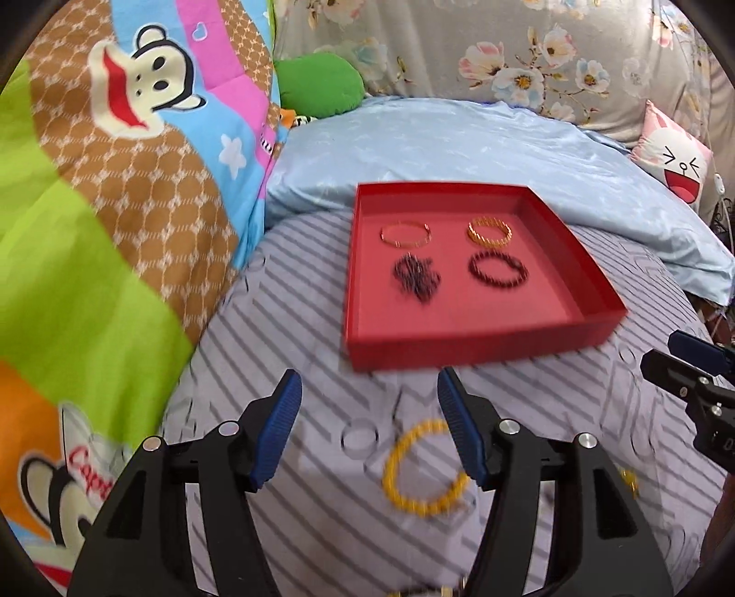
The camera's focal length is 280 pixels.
the spot at [262, 266] camera distance: 12.6 inches
the red tray at [482, 339] depth (from camera): 7.0 inches
the spot at [238, 98] minus the spot at [365, 476] depth: 7.1 inches
the spot at [278, 472] camera range: 6.3 inches
the spot at [517, 320] z-depth: 9.2 inches
point-to-point distance the spot at [262, 266]–the spot at [238, 98]: 11.9 inches
straight-line distance the spot at [278, 472] to the red tray at [482, 339]: 6.6 inches
